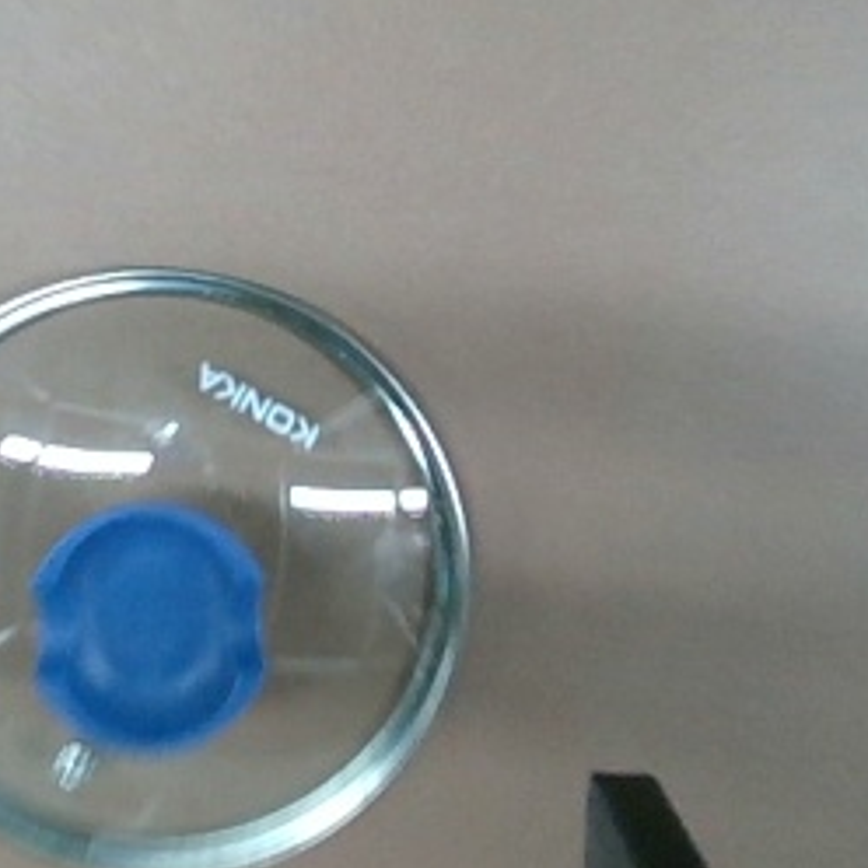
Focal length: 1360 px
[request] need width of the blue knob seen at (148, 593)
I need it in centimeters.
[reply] 5.2 centimeters
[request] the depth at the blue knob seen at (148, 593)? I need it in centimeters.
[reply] 32.5 centimeters
